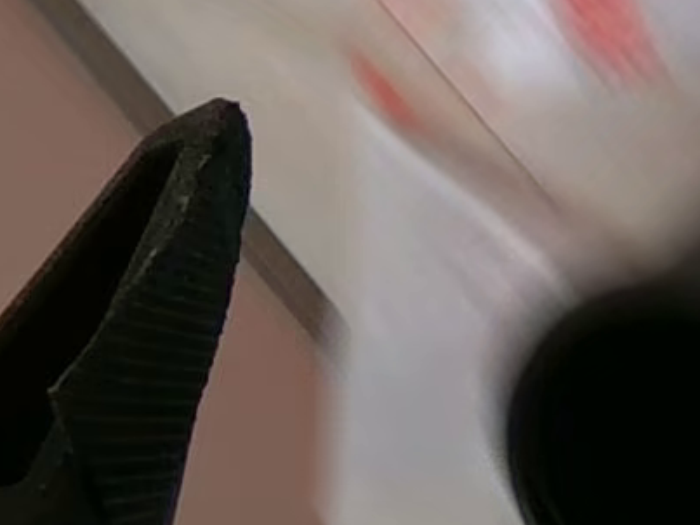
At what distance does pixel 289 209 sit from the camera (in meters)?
1.035

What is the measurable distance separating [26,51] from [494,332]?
0.535 metres

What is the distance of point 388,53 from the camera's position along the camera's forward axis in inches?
33.85

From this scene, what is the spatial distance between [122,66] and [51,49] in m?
0.062

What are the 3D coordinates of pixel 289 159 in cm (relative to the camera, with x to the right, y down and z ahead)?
(-5.1, -9.1, 100.2)

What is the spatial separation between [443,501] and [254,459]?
24.8cm

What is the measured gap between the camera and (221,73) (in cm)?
100.8

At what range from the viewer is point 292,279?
3.461 feet

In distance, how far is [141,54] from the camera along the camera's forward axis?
1.080 meters

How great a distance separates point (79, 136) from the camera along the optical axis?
3.376 ft

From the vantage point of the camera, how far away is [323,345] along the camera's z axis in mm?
1032

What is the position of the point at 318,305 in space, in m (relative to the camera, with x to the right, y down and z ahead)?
(-0.026, 0.038, 1.053)

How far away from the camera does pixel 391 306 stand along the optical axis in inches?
32.21

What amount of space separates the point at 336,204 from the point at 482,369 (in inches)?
11.33

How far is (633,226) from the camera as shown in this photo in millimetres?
773

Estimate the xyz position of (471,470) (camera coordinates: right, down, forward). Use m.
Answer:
(0.081, 0.136, 0.744)
